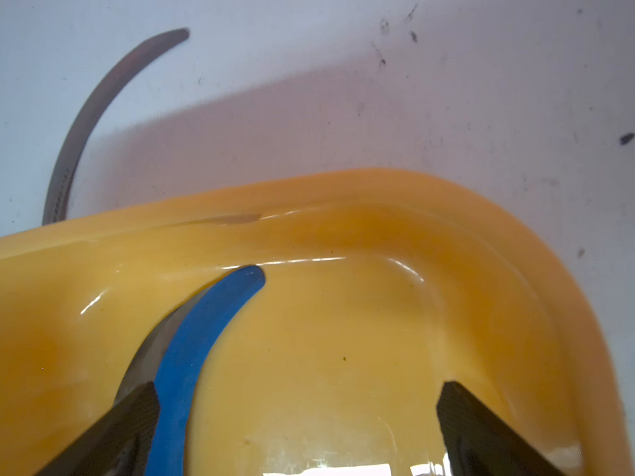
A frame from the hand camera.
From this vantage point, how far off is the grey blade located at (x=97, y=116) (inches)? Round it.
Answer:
7
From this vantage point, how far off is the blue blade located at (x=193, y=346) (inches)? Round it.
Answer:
6
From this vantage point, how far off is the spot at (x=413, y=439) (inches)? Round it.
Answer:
6
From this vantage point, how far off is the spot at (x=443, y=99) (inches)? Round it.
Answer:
5
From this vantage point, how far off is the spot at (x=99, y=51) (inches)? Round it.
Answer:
7
